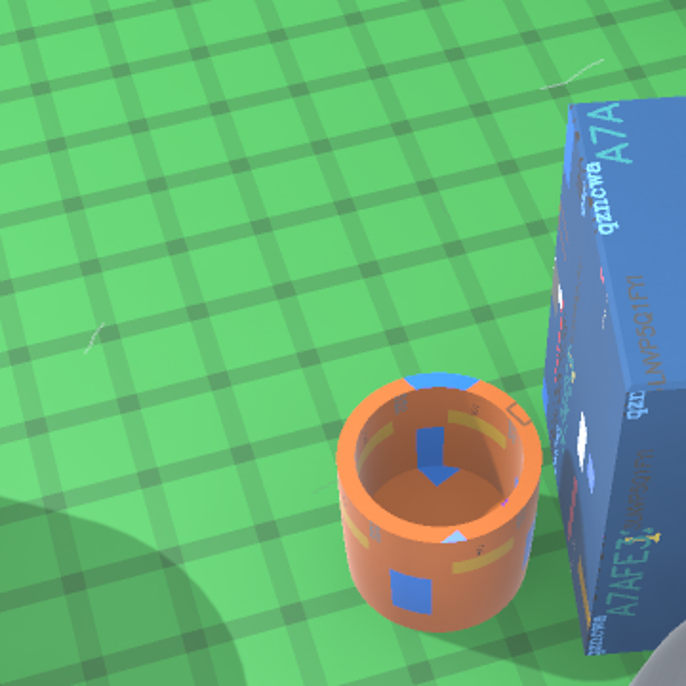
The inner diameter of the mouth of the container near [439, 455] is 2.8 cm.
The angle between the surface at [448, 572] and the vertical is 1°.
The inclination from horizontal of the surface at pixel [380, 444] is 89°.
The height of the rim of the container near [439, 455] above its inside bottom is 2.4 cm.
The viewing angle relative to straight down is 38°.
